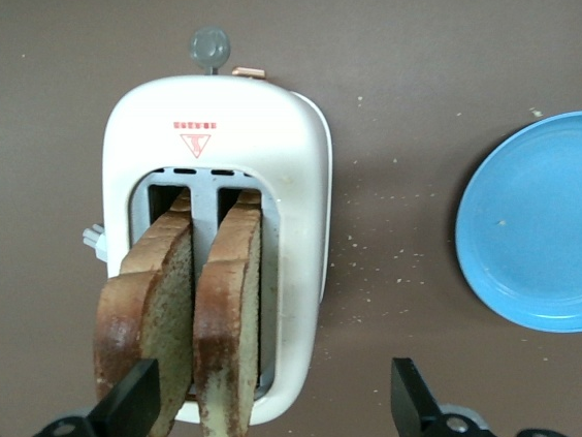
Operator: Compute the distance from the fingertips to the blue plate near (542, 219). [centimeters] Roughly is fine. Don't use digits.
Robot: Thirty-one centimetres.
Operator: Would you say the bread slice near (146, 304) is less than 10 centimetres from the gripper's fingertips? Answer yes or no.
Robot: Yes.
